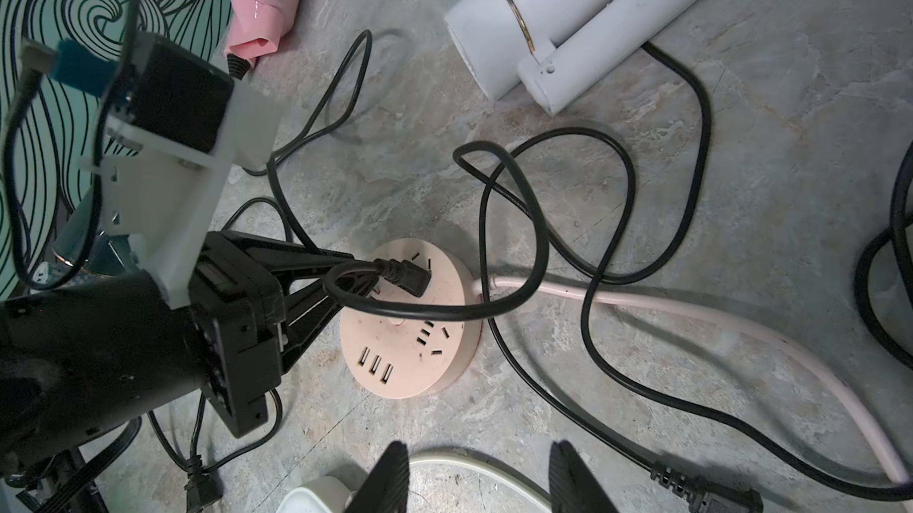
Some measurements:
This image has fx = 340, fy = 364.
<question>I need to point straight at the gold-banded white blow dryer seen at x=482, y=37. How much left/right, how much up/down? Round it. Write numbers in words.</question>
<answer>right: one centimetre; up: twelve centimetres</answer>
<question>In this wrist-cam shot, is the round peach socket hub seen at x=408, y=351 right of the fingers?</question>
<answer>nope</answer>
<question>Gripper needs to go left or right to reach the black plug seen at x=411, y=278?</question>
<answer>left</answer>
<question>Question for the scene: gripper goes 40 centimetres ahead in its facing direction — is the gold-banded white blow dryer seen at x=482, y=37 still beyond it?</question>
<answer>nope</answer>
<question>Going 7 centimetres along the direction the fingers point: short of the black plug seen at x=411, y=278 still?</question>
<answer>yep</answer>
